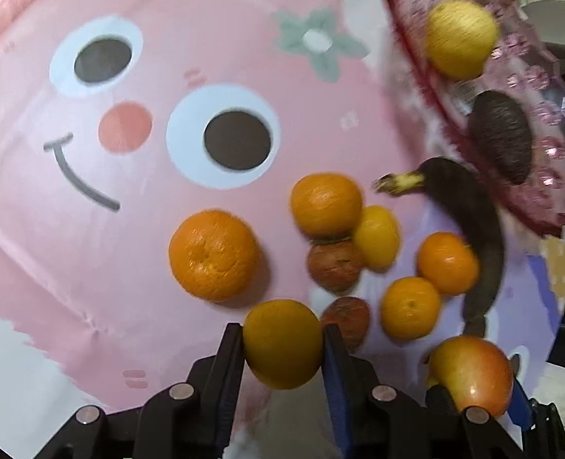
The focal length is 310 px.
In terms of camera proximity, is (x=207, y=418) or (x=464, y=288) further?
(x=464, y=288)

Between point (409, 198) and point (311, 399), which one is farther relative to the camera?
point (409, 198)

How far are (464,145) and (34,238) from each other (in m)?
0.252

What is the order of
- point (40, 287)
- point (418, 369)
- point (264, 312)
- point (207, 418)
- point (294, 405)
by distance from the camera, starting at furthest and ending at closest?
point (418, 369) → point (294, 405) → point (40, 287) → point (264, 312) → point (207, 418)

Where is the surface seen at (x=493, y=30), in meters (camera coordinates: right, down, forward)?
(0.166, -0.162, 0.169)

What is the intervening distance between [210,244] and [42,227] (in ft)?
0.362

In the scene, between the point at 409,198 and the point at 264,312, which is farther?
the point at 409,198

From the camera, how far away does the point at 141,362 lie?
0.159 metres

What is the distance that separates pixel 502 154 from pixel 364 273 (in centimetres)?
14.9

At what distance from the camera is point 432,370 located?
175mm

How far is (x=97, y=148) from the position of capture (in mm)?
160

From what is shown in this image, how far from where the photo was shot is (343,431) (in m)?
0.069

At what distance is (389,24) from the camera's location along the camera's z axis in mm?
229

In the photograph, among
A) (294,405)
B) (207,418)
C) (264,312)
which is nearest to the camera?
(207,418)

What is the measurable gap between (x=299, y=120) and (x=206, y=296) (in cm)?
12.4

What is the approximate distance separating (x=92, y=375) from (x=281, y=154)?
0.180 m

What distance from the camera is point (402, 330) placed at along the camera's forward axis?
0.573 feet

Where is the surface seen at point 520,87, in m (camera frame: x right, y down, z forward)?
(0.263, -0.165, 0.249)

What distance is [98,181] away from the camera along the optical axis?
0.160 meters

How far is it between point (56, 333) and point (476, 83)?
0.408 m

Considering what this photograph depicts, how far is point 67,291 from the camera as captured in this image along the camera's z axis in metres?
0.150

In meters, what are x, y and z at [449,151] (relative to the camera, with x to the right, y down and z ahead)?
(0.140, -0.068, 0.233)

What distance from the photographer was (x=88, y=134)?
6.27 inches
